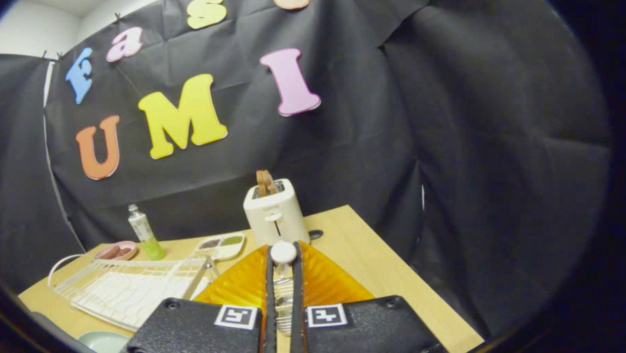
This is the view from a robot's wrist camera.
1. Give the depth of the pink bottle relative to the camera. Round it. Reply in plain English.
I don't see a pink bottle.
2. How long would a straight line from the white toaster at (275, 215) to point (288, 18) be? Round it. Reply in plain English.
A straight line from the white toaster at (275, 215) to point (288, 18) would be 93 centimeters long.
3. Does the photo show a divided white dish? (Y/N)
Y
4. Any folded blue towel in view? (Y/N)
N
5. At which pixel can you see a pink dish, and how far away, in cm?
(117, 250), 53 centimeters
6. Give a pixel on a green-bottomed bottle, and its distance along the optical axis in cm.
(146, 233), 50 centimeters
